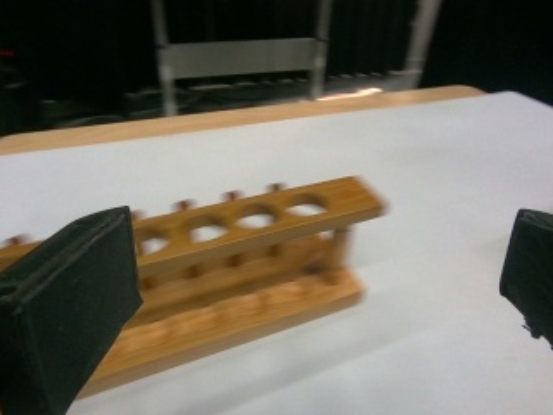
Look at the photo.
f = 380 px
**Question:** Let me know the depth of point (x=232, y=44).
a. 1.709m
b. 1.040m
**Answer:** a. 1.709m

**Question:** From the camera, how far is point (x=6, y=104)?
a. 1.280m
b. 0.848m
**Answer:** a. 1.280m

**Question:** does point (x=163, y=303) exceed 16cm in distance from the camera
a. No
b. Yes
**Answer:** b. Yes

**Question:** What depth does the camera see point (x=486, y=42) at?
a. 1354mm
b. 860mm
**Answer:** a. 1354mm

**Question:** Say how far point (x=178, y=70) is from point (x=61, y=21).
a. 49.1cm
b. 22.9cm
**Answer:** a. 49.1cm

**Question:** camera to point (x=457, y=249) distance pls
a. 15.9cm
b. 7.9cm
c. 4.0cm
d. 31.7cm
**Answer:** d. 31.7cm

